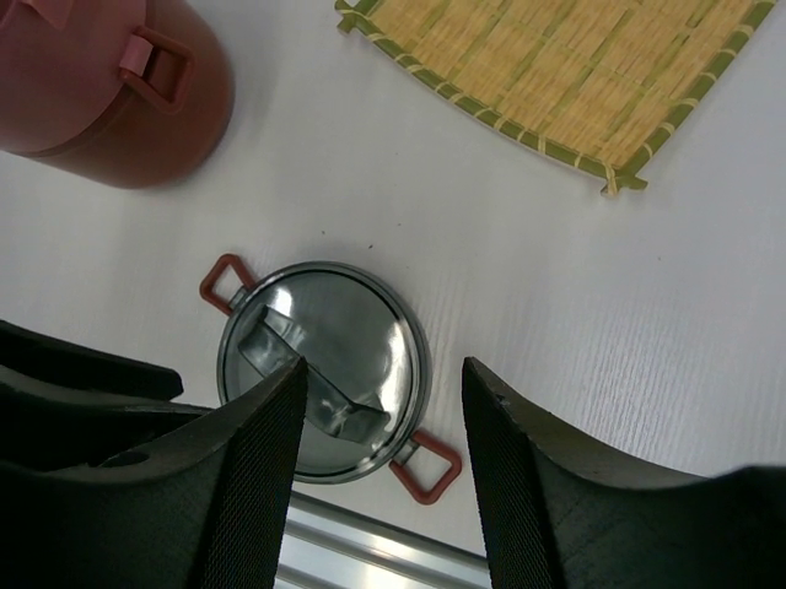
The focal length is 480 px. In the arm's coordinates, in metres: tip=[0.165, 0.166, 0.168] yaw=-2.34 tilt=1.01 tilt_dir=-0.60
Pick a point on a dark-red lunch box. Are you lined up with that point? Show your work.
Dark-red lunch box: at (112, 86)
Going straight down, the gripper lands at: (448, 359)
Gap right in the image ≈ -0.161 m
Gap up in the image ≈ 0.142 m
Image right, in the arm's axes = (cos(yaw), sin(yaw)) = (cos(-2.34), sin(-2.34)) = (-0.696, -0.718)
Image up, in the arm's axes = (-sin(yaw), cos(yaw)) = (0.718, -0.696)
Move = gap right * image right + gap up * image up = -0.161 * (-0.696, -0.718) + 0.142 * (0.718, -0.696) = (0.214, 0.017) m
Goal = tip + move = (0.165, 0.166) + (0.214, 0.017) = (0.379, 0.183) m
Length of the move = sqrt(0.214^2 + 0.017^2) = 0.215 m
Lined up (within 0.02 m)? 0.215 >= 0.02, so no
